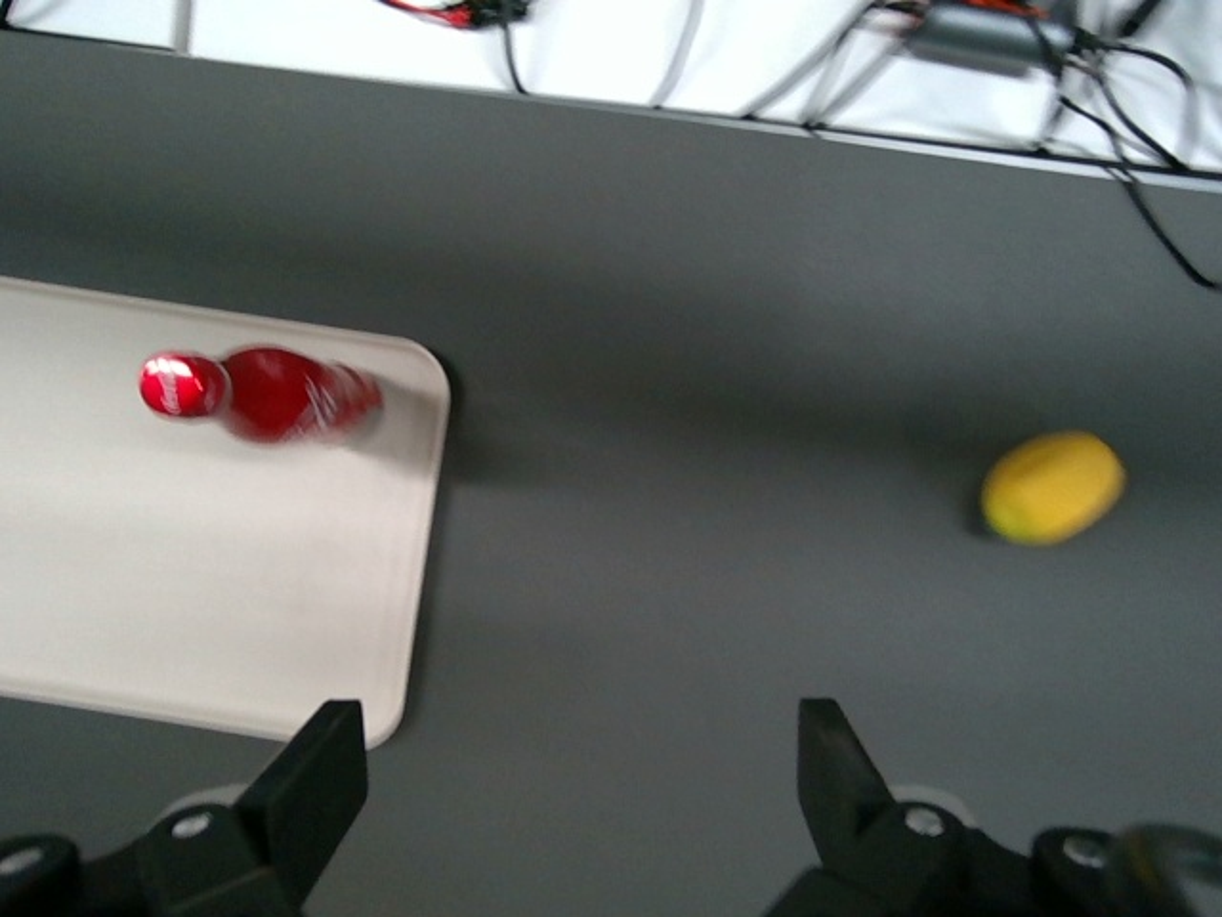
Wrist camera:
the yellow lemon-like fruit at (1051, 488)/the bottle at (270, 392) farther from lens	The yellow lemon-like fruit.
the yellow lemon-like fruit at (1051, 488)_width	3 in.
